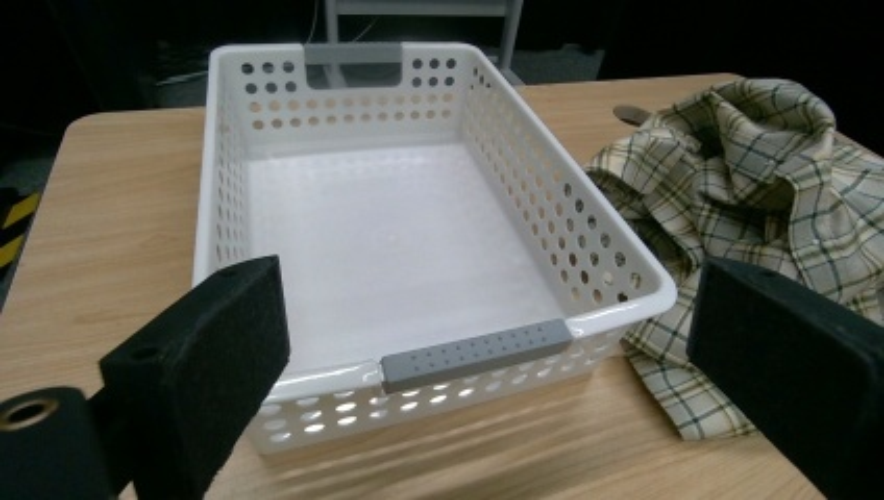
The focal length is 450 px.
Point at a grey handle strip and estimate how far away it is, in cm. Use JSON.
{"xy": [415, 369], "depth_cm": 16.7}
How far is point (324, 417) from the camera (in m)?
0.20
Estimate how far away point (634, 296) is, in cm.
23.4
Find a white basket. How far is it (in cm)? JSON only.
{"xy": [443, 232], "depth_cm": 34.1}
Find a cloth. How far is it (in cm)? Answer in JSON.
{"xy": [734, 182], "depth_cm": 27.1}
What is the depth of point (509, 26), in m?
1.82
